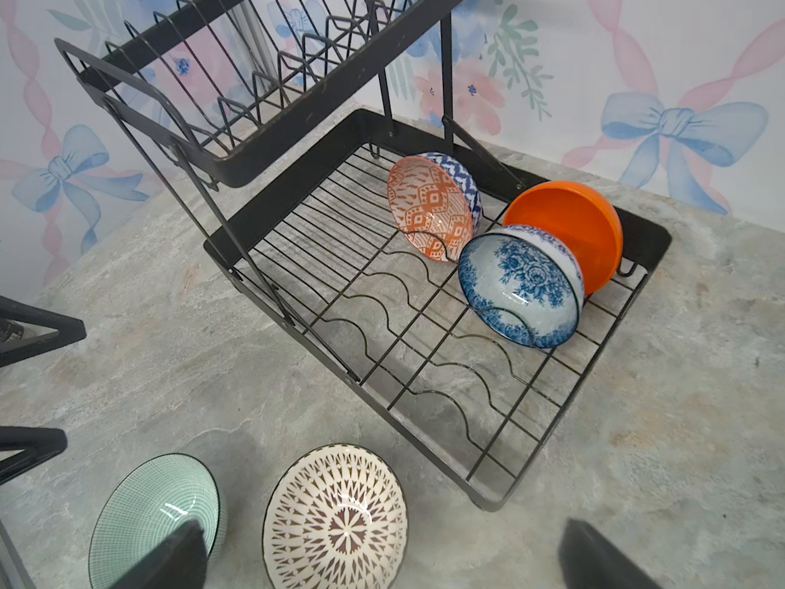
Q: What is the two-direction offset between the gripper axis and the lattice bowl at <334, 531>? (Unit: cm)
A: left: 4.1, down: 20.5
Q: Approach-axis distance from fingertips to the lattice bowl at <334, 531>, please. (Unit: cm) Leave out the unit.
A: 15.4
